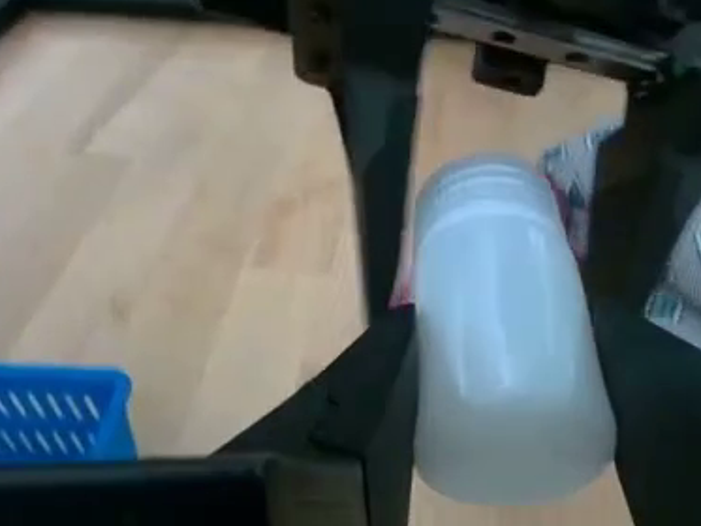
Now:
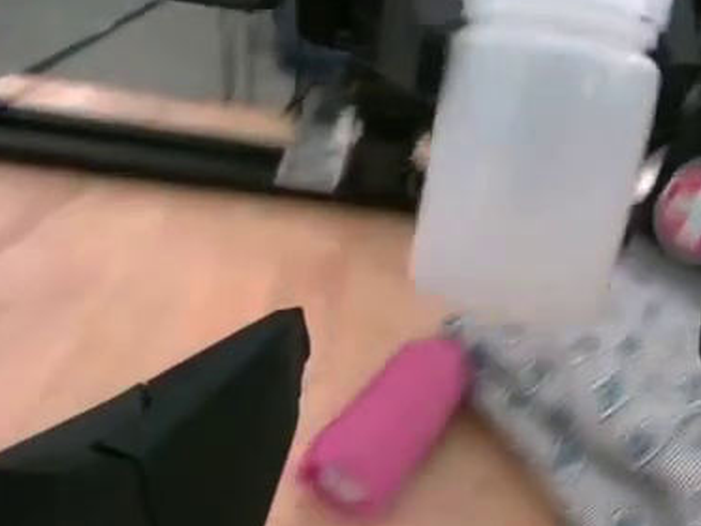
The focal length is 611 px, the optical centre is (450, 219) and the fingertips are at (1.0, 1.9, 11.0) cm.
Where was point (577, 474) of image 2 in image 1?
[674, 324]
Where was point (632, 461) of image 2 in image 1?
out of view
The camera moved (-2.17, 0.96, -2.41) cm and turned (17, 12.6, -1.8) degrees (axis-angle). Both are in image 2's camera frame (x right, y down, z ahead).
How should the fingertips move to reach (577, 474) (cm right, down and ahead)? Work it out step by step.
Match in image 1: (674, 324)
Lens distortion: small
Without the rotation = (674, 324) rotated by (-17, -12.6, 1.8) degrees = (538, 521)
Disparity in y = 521 - 474 = 47 px
Pixels from centre = 521 - 219 = 302 px
Depth = (focal length * move down - pixels from centre * move ahead) / disparity = (611 * 0.96 - 302 * (-2.41)) / 47 = (586.56 - (-727.82)) / 47 = 1314.38 / 47 = 28.0 cm
Right of the camera = (x - centre x) * depth / focal length = (577 - 450) * 28.0 / 611 = 5.8 cm
Down from the camera = (y - centre y) * depth / focal length = (474 - 219) * 28.0 / 611 = 11.7 cm
Offset = (right, down, depth) - fingertips = (5.8, 11.7, 28.0) - (1.0, 1.9, 11.0) = (4.8, 9.8, 17.0) cm
Would closing now pinch that exact spot? no
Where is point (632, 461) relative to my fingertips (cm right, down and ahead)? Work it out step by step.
Match in image 1: out of view, so can't triangulate
Estimated depth ≈ 27.6 cm
Right of the camera = (x - centre x) * depth / focal length = (632 - 450) * 27.6 / 611 = 8.2 cm
Down from the camera = (y - centre y) * depth / focal length = (461 - 219) * 27.6 / 611 = 10.9 cm
Offset = (right, down, depth) - fingertips = (8.2, 10.9, 27.6) - (1.0, 1.9, 11.0) = (7.2, 9.0, 16.6) cm
Would closing now pinch that exact spot? no
